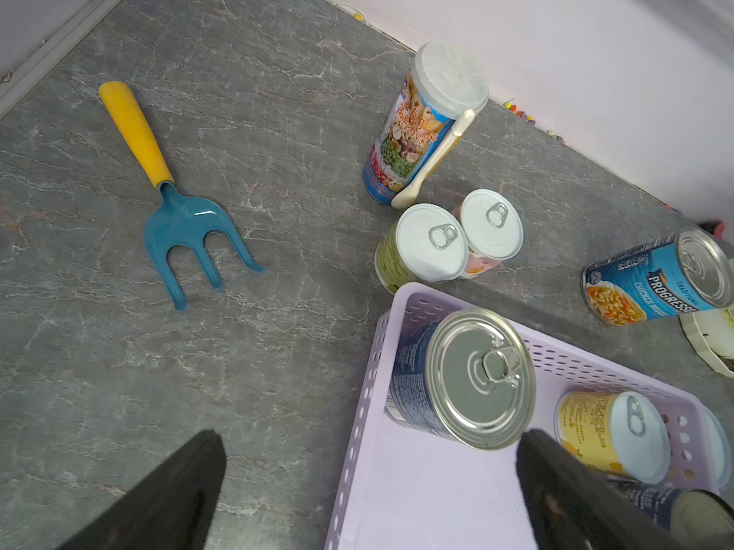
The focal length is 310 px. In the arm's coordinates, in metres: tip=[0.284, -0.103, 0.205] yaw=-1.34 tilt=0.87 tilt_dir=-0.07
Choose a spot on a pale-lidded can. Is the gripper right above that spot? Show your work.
Pale-lidded can: pixel (460, 394)
Where the gripper would land: (291, 410)
Offset right in the image ~ 0.091 m
Offset up in the image ~ 0.012 m
Image right, in the arm's axes = (cos(yaw), sin(yaw)) = (cos(-1.34), sin(-1.34)) = (0.229, -0.973)
Image up, in the arm's axes = (-sin(yaw), cos(yaw)) = (0.973, 0.229)
Move = offset right * image right + offset up * image up = 0.091 * (0.229, -0.973) + 0.012 * (0.973, 0.229) = (0.033, -0.086) m
Goal = tip + move = (0.284, -0.103) + (0.033, -0.086) = (0.317, -0.189) m
Distance to move = sqrt(0.033**2 + (-0.086)**2) = 0.092 m
Lined up (within 0.02 m)? 0.092 >= 0.02, so no
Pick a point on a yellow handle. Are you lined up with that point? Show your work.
Yellow handle: pixel (118, 98)
Where the gripper would land: (291, 410)
Offset right in the image ~ -0.174 m
Offset up in the image ~ 0.248 m
Image right, in the arm's axes = (cos(yaw), sin(yaw)) = (cos(-1.34), sin(-1.34)) = (0.229, -0.973)
Image up, in the arm's axes = (-sin(yaw), cos(yaw)) = (0.973, 0.229)
Move = offset right * image right + offset up * image up = -0.174 * (0.229, -0.973) + 0.248 * (0.973, 0.229) = (0.201, 0.226) m
Goal = tip + move = (0.284, -0.103) + (0.201, 0.226) = (0.485, 0.123) m
Distance to move = sqrt(0.201**2 + 0.226**2) = 0.302 m
Lined up (within 0.02 m)? 0.302 >= 0.02, so no
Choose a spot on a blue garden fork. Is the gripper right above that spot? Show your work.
Blue garden fork: pixel (185, 218)
Where the gripper would land: (291, 410)
Offset right in the image ~ -0.105 m
Offset up in the image ~ 0.152 m
Image right, in the arm's axes = (cos(yaw), sin(yaw)) = (cos(-1.34), sin(-1.34)) = (0.229, -0.973)
Image up, in the arm's axes = (-sin(yaw), cos(yaw)) = (0.973, 0.229)
Move = offset right * image right + offset up * image up = -0.105 * (0.229, -0.973) + 0.152 * (0.973, 0.229) = (0.124, 0.137) m
Goal = tip + move = (0.284, -0.103) + (0.124, 0.137) = (0.408, 0.034) m
Distance to move = sqrt(0.124**2 + 0.137**2) = 0.185 m
Lined up (within 0.02 m)? 0.185 >= 0.02, so no
